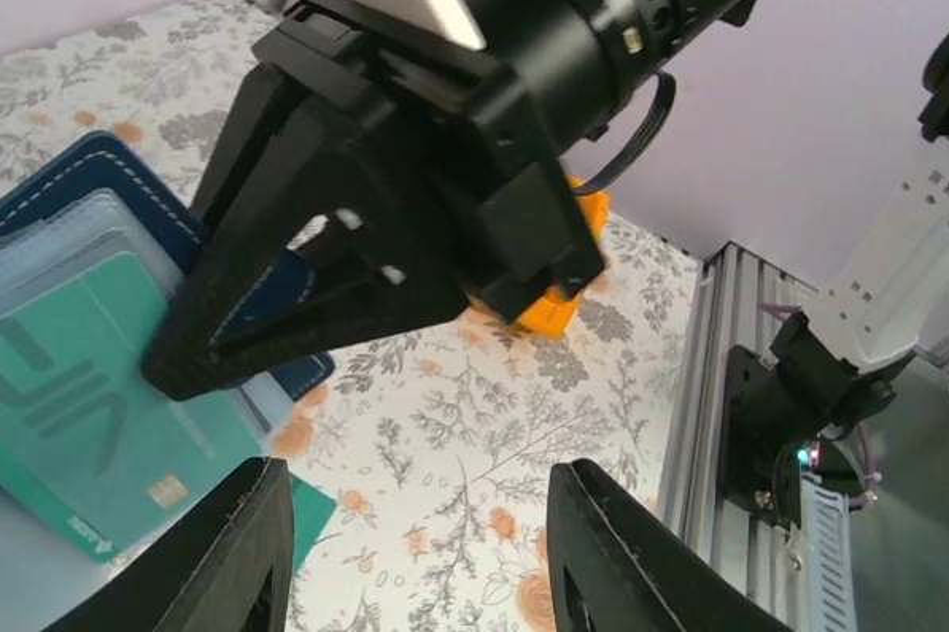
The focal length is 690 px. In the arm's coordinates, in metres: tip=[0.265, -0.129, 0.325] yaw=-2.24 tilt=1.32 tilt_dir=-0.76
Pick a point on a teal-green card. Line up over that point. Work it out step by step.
Teal-green card: pixel (105, 453)
Spot straight below the gripper: below the image
Error right in the image ≈ -0.055 m
Error up in the image ≈ 0.047 m
Image right, in the arm's axes = (cos(yaw), sin(yaw)) = (cos(-2.24), sin(-2.24)) = (-0.620, -0.784)
Image up, in the arm's axes = (-sin(yaw), cos(yaw)) = (0.784, -0.620)
Move = error right * image right + error up * image up = -0.055 * (-0.620, -0.784) + 0.047 * (0.784, -0.620) = (0.071, 0.014) m
Target = tip + move = (0.265, -0.129) + (0.071, 0.014) = (0.336, -0.115) m
Length of the move = sqrt(0.071^2 + 0.014^2) = 0.072 m
Already lined up (within 0.02 m)? 0.072 >= 0.02, so no
